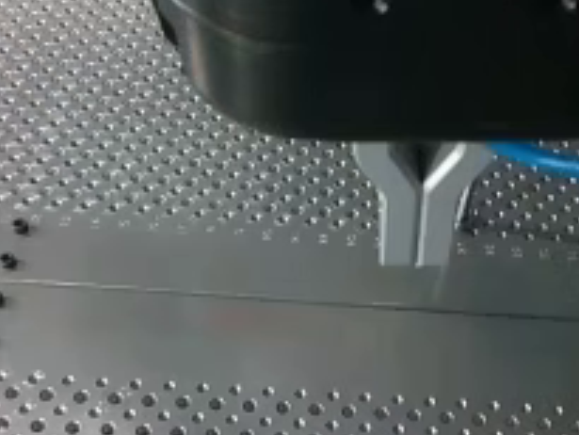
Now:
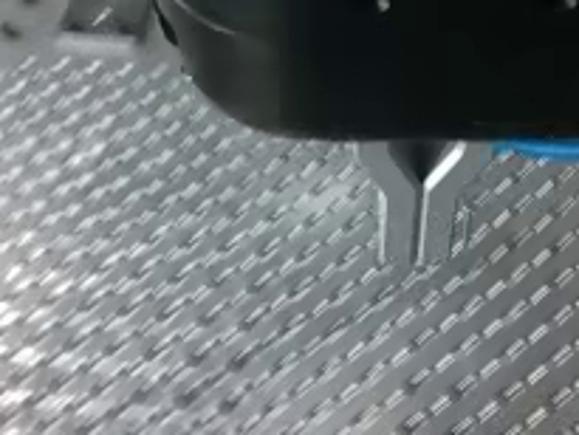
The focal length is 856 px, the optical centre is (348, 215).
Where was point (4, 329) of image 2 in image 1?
out of view
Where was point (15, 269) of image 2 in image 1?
out of view
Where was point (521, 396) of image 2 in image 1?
out of view
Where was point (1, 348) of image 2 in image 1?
out of view
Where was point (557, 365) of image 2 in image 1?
out of view
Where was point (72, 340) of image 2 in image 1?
out of view
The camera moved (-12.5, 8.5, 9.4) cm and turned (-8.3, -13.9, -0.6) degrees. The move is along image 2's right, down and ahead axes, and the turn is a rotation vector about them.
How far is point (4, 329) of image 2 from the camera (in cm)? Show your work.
Match in image 1: out of view, so can't triangulate
Depth ≈ 41.3 cm
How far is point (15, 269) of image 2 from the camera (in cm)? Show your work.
Match in image 1: out of view, so can't triangulate
Depth ≈ 43.1 cm
